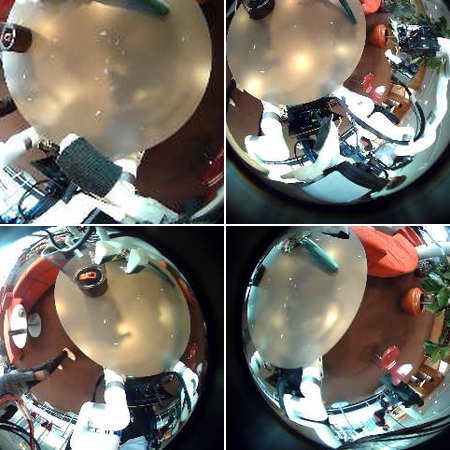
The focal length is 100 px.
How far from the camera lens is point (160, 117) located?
0.311 m

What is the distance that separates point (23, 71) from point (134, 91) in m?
0.453

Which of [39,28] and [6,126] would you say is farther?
[6,126]

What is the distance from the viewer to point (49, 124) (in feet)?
1.257

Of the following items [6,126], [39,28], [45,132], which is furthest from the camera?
[6,126]

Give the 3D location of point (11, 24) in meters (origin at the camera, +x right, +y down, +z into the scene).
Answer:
(-0.322, -0.320, 0.171)

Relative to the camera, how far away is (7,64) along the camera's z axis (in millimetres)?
317

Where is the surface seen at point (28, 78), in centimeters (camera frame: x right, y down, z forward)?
(-33.9, -13.9, 32.8)

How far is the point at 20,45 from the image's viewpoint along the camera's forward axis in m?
0.235

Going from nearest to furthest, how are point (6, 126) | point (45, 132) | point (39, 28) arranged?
point (39, 28)
point (45, 132)
point (6, 126)

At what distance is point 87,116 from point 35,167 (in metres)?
0.362

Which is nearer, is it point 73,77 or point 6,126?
point 73,77

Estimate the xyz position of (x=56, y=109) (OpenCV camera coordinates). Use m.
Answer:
(-0.202, -0.007, 0.353)

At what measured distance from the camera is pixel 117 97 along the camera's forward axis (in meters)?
0.309

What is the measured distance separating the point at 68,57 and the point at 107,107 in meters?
0.200

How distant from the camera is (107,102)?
0.317 meters

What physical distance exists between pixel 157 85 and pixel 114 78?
11.8cm

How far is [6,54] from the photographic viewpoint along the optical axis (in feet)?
0.979

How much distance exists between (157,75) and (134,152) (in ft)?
0.790

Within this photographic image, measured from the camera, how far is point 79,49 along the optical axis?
0.274m

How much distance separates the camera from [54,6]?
22.0 centimetres

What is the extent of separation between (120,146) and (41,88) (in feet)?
1.192
